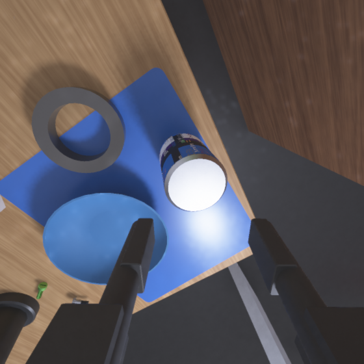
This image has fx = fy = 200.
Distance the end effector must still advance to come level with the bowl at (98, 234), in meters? I'd say 0.180 m.
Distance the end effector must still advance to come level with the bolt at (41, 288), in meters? I'd say 0.155 m.
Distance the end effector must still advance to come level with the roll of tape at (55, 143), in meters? I'd say 0.150 m.
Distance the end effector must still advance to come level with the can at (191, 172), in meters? I'd say 0.092 m.
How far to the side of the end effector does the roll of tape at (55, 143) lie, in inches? Best guess: 7.3 in to the left.
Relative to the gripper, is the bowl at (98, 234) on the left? Yes
